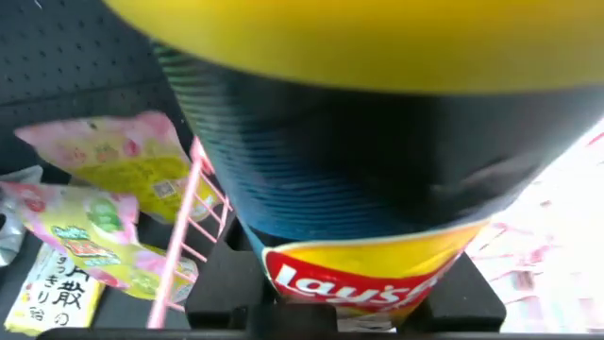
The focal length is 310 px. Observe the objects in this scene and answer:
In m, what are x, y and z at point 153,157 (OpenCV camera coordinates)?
(-0.167, -0.015, 0.352)

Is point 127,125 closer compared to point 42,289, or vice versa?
point 127,125

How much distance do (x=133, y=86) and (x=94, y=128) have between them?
70mm

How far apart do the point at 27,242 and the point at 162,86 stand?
0.42 m

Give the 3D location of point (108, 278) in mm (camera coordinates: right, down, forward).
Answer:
(-231, 130, 371)

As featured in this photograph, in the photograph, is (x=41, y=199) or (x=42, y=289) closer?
(x=41, y=199)

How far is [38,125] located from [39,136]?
1.2 centimetres

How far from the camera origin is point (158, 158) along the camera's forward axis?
35.3cm

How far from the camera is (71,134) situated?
0.34 metres

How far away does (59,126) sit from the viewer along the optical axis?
1.094ft

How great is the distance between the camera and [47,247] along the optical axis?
46.1 cm

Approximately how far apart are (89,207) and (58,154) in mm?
110

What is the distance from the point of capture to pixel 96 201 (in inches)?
11.23

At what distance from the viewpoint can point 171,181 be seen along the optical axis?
1.217 ft

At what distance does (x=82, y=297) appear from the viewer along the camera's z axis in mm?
421

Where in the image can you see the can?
(378,170)

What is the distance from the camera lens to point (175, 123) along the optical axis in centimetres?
33.1
